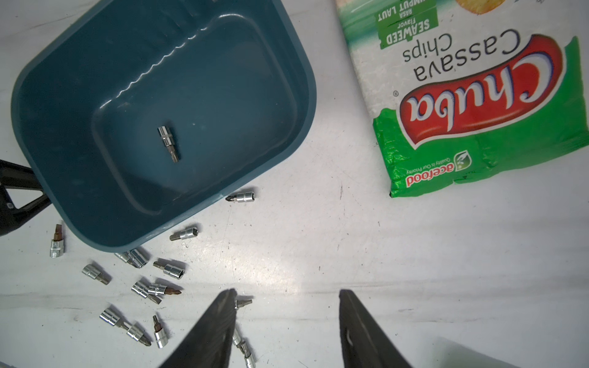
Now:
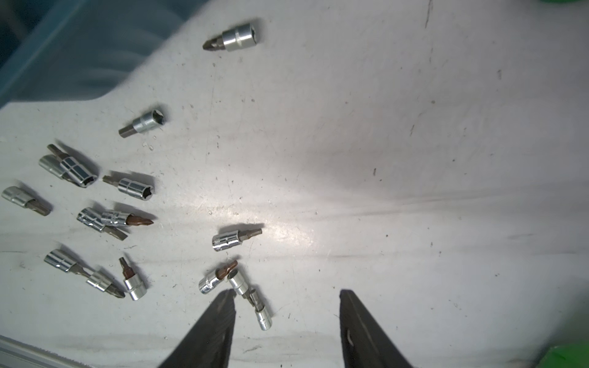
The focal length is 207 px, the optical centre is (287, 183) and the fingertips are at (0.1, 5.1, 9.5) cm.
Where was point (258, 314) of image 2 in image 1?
[246, 359]
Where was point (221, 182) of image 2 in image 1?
[228, 268]
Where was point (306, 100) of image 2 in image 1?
[281, 227]
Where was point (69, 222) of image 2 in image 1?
[120, 289]
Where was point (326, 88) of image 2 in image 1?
[291, 222]
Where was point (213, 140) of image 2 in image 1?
[226, 245]
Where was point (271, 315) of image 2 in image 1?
[255, 361]
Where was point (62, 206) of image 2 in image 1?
[118, 278]
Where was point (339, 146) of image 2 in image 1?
[299, 252]
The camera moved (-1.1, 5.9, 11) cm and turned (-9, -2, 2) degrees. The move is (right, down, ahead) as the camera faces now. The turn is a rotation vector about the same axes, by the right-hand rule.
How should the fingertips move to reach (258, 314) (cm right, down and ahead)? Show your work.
In image 1: (246, 359)
Lens distortion: small
Corrected for the turn = (246, 359) rotated by (9, 2, -2) degrees = (262, 309)
Parallax in y = 309 - 314 = -5 px, too small to triangulate
Depth by eye: about 17.3 cm
Right of the camera: about -2.5 cm
Down from the camera: about 10.2 cm
From the fingertips = (right, down, depth) - fingertips = (-2.5, 10.2, 17.3) - (0.1, 5.1, 9.5) = (-2.6, 5.1, 7.8) cm
If I closed now, would that point be between the fingertips? no
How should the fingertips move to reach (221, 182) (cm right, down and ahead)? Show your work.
In image 1: (228, 268)
Lens distortion: small, but non-square pixels can throw off triangulation
Depth by eye: about 15.2 cm
Right of the camera = (x - centre x) * depth / focal length = (221 - 287) * 15.2 / 207 = -4.8 cm
Down from the camera = (y - centre y) * depth / focal length = (182 - 183) * 15.2 / 207 = -0.1 cm
From the fingertips = (right, down, depth) - fingertips = (-4.8, -0.1, 15.2) - (0.1, 5.1, 9.5) = (-4.9, -5.2, 5.7) cm
If I closed now, would that point be between the fingertips? no
